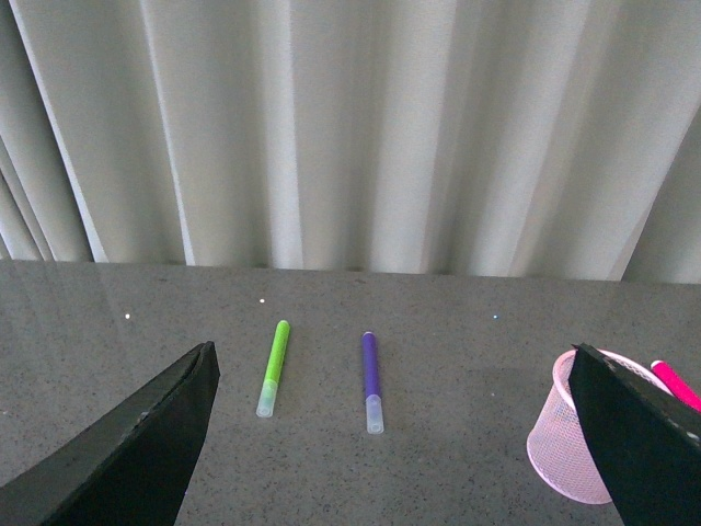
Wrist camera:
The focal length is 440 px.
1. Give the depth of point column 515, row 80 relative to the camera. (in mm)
527 mm.
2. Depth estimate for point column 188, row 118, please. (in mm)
531 mm.
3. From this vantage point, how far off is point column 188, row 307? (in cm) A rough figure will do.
56 cm.
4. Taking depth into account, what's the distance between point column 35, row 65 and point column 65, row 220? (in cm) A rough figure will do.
22 cm.
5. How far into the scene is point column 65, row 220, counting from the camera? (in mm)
613 mm.
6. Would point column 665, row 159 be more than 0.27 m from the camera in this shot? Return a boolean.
True
